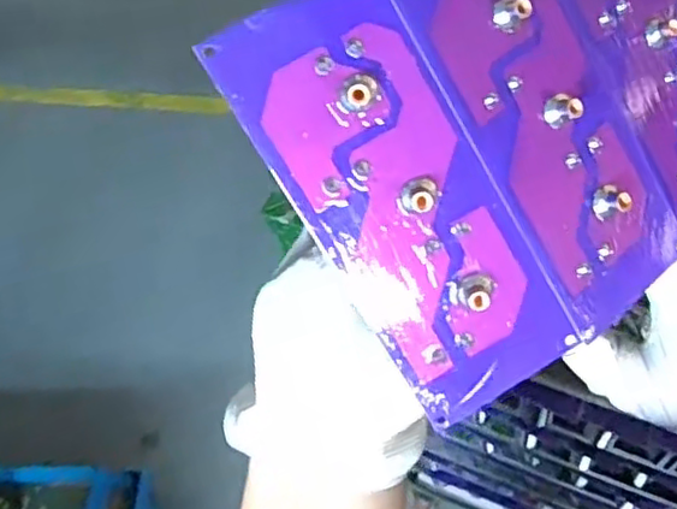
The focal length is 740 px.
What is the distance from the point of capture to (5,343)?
179.0 centimetres

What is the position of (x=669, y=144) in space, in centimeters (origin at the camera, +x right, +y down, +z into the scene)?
(11.7, -3.8, 24.3)

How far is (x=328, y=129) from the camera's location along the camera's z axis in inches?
8.50

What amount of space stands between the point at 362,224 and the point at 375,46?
5.3 cm

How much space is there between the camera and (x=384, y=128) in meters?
0.22

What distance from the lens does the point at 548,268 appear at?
230mm

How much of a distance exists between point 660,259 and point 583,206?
37 millimetres

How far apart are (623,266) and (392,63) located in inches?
4.06

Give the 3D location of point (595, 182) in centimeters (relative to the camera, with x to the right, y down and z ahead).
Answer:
(8.5, -2.3, 23.1)

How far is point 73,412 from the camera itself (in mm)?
1811

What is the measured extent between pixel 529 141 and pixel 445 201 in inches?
1.31

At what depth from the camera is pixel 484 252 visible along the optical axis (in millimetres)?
227

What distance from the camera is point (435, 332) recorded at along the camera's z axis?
9.25 inches

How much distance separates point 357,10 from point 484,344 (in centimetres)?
11.0

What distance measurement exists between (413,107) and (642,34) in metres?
0.09

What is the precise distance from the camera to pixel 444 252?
227 mm

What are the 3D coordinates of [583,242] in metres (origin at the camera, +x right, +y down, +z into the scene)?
(0.080, -0.004, 0.233)

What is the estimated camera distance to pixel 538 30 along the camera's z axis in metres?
0.22
